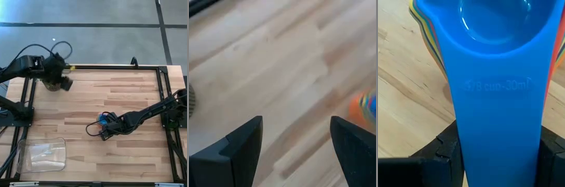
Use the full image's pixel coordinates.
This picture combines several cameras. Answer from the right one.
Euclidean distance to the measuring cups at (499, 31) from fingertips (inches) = 2.4
